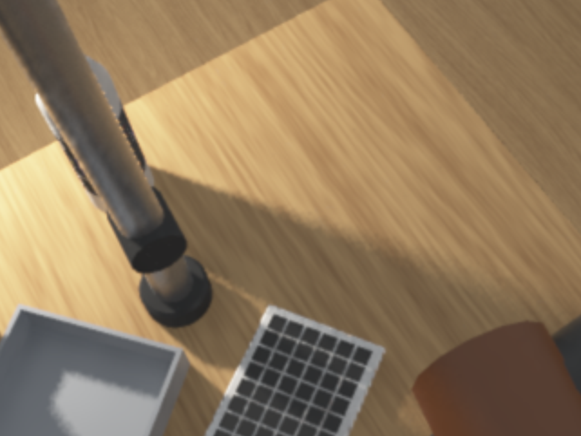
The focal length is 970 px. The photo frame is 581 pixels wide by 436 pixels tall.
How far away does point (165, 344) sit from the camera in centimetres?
97.9

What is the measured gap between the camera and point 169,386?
0.96 m

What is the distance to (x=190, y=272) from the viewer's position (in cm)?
102.3

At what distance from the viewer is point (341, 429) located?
94.6 centimetres

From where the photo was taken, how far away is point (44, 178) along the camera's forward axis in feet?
3.75

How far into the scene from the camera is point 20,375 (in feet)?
3.35

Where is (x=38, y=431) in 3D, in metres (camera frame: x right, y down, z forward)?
(-0.256, 0.217, 0.987)

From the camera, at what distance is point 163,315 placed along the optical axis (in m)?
1.00

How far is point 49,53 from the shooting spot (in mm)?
654

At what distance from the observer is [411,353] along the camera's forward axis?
0.99 meters
